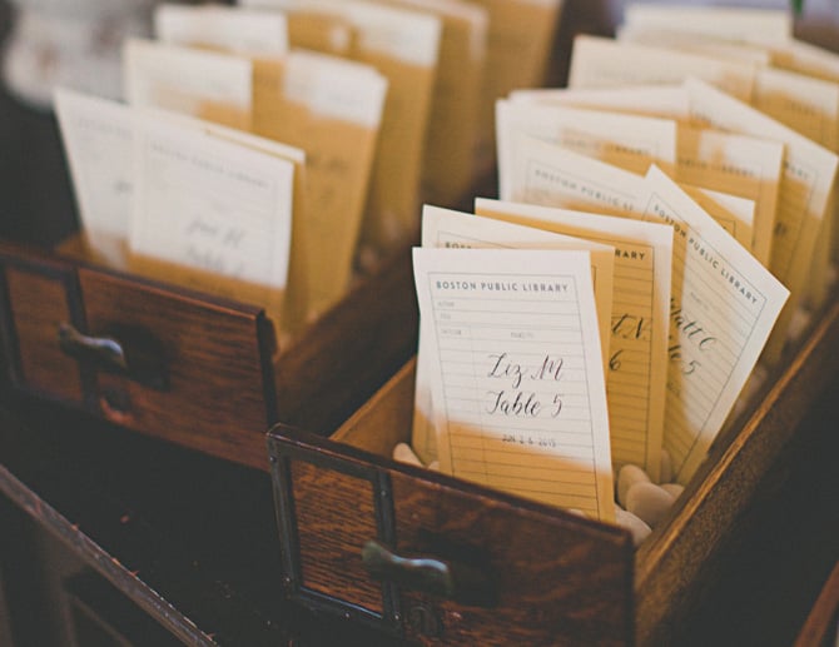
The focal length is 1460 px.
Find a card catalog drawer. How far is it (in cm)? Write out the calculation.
Pixel: (442, 552)
Opposite edges: (277, 502), (630, 607)
Size in the image = sqrt((630 - 277)^2 + (607 - 502)^2) = 368 px
Real size ≈ 13.9 cm
Distance = focal length * real size / size in the image = 1460 * 13.9 / 368 = 55.1 cm
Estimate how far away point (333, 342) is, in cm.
70.5
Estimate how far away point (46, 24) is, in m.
0.956
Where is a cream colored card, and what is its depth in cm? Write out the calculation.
Pixel: (708, 322)
Opposite edges: (670, 179), (690, 477)
Size in the image = sqrt((690 - 670)^2 + (477 - 179)^2) = 299 px
Real size ≈ 12.4 cm
Distance = focal length * real size / size in the image = 1460 * 12.4 / 299 = 60.5 cm
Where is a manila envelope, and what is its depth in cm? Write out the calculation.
Pixel: (333, 155)
Opposite edges: (316, 53), (338, 298)
Size in the image = sqrt((338 - 316)^2 + (298 - 53)^2) = 246 px
Real size ≈ 13.4 cm
Distance = focal length * real size / size in the image = 1460 * 13.4 / 246 = 79.5 cm
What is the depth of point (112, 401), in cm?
70.5
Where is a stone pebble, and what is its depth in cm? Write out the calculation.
Pixel: (649, 502)
Opposite edges: (629, 489), (666, 513)
Size in the image = sqrt((666 - 629)^2 + (513 - 489)^2) = 44 px
Real size ≈ 1.9 cm
Distance = focal length * real size / size in the image = 1460 * 1.9 / 44 = 63.0 cm
